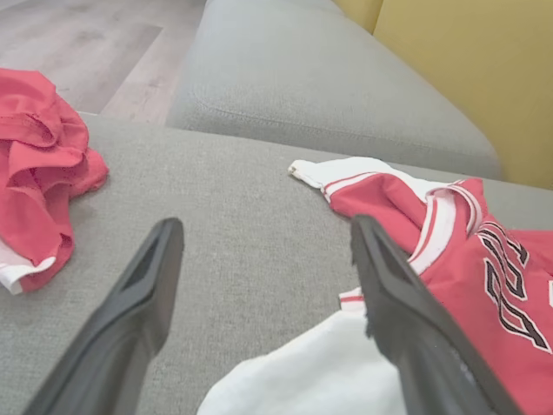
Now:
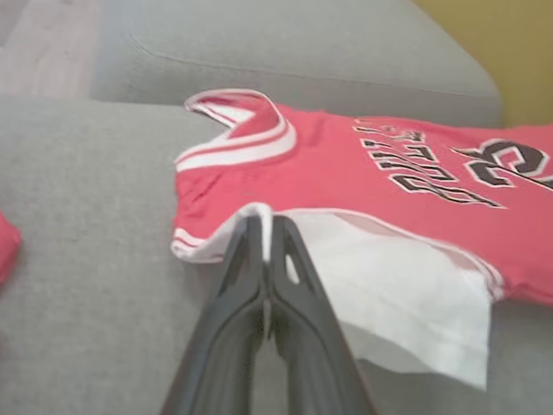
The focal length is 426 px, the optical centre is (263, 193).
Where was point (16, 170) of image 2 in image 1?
[109, 146]
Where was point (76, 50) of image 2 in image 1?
[154, 120]
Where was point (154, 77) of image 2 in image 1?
[206, 123]
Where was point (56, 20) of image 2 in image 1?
[142, 97]
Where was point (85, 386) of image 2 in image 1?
[133, 234]
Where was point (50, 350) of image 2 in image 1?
[117, 218]
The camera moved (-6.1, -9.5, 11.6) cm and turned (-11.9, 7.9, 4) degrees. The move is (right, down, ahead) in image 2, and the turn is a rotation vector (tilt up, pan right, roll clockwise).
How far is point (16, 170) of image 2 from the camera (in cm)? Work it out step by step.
Same point in image 1: (109, 146)
Lens distortion: small
With the camera's turn undone = (109, 146) rotated by (11.9, -7.9, -4) degrees = (23, 61)
Parallax in y = 61 - 170 = -109 px
Pixels from centre = 61 - 193 = -132 px
Depth = (focal length * move down - pixels from centre * move ahead) / parallax = (426 * (-9.5) - (-132) * 11.6) / (-109) = (-4047 - (-1531.2)) / (-109) = -2515.8 / (-109) = 23.1 cm
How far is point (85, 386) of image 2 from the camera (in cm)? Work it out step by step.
Same point in image 1: (133, 234)
Lens distortion: small
With the camera's turn undone = (133, 234) rotated by (11.9, -7.9, -4) degrees = (66, 157)
Parallax in y = 157 - 386 = -229 px
Pixels from centre = 157 - 193 = -36 px
Depth = (focal length * move down - pixels from centre * move ahead) / parallax = (426 * (-9.5) - (-36) * 11.6) / (-229) = (-4047 - (-417.6)) / (-229) = -3629.4 / (-229) = 15.8 cm
